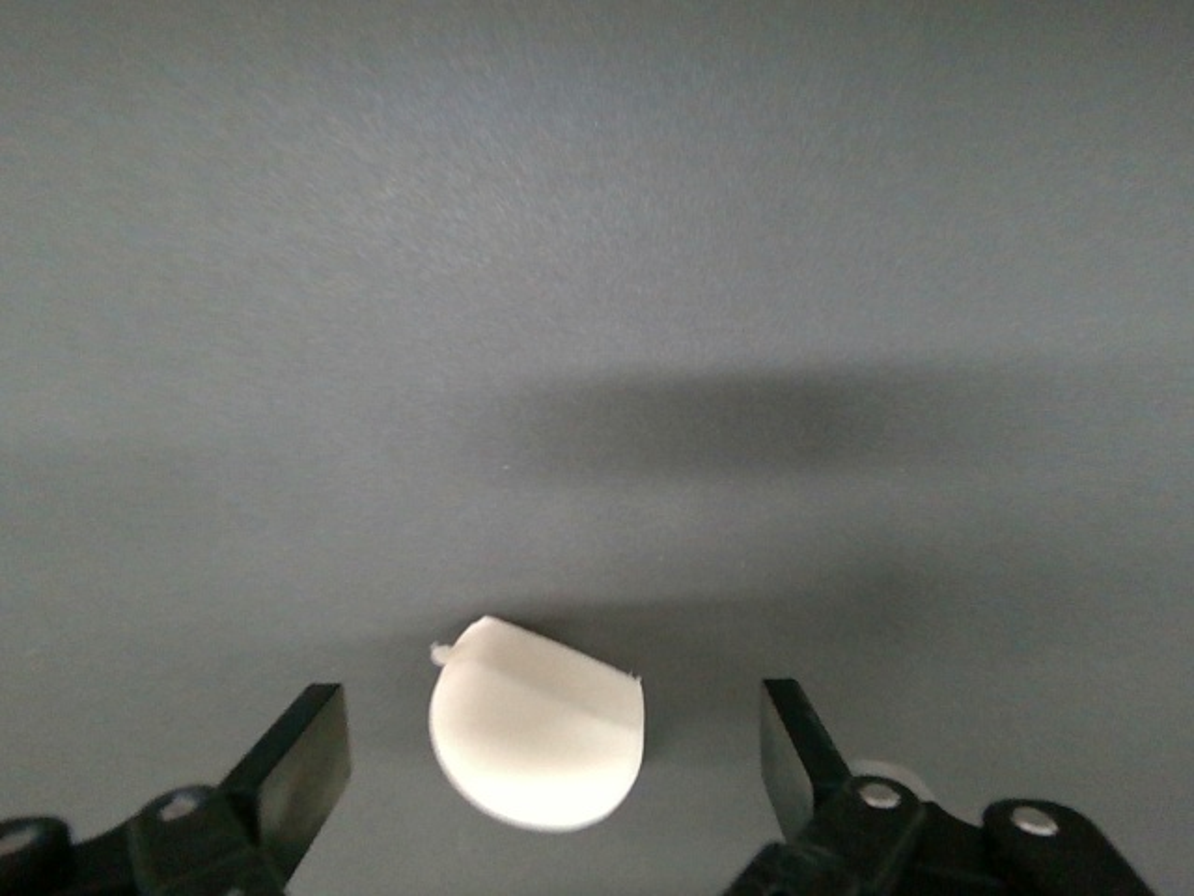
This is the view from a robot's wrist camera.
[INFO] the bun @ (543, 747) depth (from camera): 20.0 cm
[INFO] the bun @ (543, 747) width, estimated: 6.3 cm
